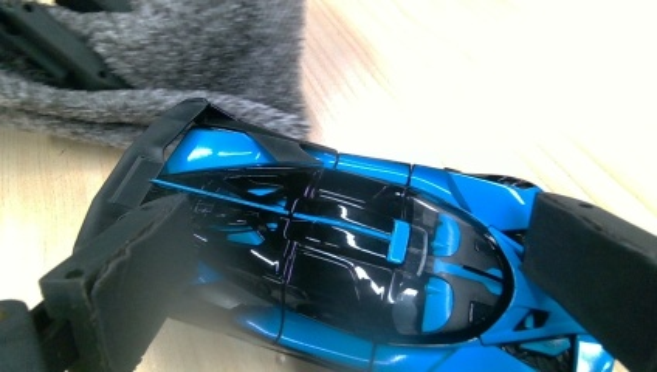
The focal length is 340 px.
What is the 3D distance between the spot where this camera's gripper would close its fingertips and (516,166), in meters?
0.07

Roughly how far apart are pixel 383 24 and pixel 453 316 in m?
0.16

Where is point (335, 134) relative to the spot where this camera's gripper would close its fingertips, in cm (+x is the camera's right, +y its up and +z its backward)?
(-0.6, 2.9, -3.5)

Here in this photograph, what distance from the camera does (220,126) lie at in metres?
0.11

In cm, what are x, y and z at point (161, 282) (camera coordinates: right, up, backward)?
(-3.4, -2.0, -6.8)

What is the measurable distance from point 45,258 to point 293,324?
10.7 centimetres

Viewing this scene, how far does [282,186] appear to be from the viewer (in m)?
0.10

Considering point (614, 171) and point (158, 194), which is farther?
point (614, 171)

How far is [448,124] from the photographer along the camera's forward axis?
0.478 ft

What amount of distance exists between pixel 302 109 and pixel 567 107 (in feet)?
0.38

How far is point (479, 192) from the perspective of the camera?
0.327 feet

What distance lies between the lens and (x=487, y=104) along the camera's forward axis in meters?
0.15

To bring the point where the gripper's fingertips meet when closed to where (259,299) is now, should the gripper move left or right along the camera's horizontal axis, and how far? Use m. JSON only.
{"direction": "left", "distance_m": 0.027}

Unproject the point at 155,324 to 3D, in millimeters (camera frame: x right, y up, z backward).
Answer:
(-34, -27, -66)

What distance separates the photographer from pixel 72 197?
141mm

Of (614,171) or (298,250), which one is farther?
(614,171)

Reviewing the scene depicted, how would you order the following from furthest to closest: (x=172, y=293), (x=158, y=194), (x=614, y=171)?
(x=614, y=171), (x=158, y=194), (x=172, y=293)

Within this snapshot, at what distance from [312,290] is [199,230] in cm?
3.5

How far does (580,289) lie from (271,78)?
14.2 cm

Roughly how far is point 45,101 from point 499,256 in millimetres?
169

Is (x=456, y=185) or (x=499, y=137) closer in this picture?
(x=456, y=185)

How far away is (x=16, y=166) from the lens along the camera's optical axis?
152 mm

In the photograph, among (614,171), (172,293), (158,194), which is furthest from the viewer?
(614,171)

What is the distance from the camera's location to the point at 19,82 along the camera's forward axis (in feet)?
0.42

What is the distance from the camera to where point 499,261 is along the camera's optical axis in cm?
9.0

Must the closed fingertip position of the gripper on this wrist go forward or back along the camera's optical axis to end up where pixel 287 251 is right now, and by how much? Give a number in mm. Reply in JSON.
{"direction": "back", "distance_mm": 24}

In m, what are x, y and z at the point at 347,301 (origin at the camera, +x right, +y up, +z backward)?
(0.005, -0.029, -0.084)
